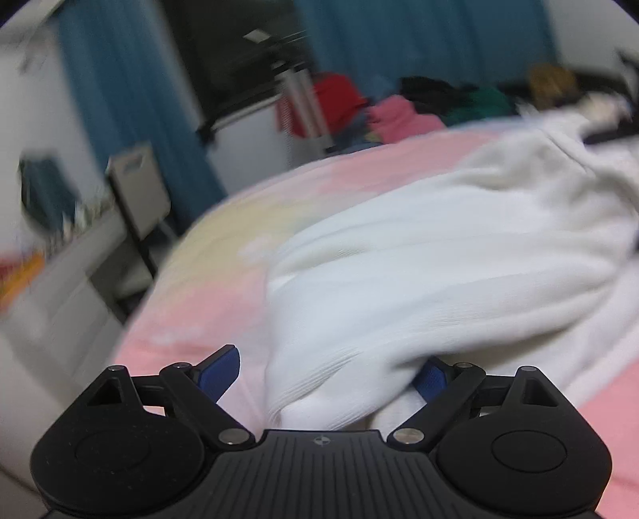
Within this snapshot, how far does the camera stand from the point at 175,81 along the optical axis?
52.71 inches

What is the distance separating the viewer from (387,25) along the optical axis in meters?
1.132

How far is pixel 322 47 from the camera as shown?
47.46 inches

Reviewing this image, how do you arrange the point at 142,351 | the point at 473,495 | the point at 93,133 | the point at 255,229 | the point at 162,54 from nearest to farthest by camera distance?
the point at 473,495
the point at 142,351
the point at 255,229
the point at 162,54
the point at 93,133

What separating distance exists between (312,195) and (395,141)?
34.57 inches

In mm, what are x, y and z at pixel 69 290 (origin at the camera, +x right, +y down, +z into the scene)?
(-1000, 50, 866)

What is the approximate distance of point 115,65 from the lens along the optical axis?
1.215 meters

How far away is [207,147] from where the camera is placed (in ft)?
5.442

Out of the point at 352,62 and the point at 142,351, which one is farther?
the point at 352,62

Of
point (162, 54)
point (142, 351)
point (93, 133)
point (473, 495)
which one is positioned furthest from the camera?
point (93, 133)

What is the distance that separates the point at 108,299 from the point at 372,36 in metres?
1.980

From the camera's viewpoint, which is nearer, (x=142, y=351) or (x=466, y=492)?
(x=466, y=492)

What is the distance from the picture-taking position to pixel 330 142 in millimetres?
1292

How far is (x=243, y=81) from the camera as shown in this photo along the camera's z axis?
1.495m

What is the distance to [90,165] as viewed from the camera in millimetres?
1521

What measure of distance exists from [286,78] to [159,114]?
3.305ft

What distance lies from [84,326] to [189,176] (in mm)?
1124

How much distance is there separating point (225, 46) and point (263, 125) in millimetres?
629

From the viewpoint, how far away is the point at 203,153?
1.577 m

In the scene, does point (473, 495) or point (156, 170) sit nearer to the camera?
point (473, 495)

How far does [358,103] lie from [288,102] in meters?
0.316

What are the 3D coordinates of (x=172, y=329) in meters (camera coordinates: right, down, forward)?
(-0.194, 0.068, 0.349)

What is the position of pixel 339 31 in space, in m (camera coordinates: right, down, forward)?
(0.089, -1.285, 1.163)
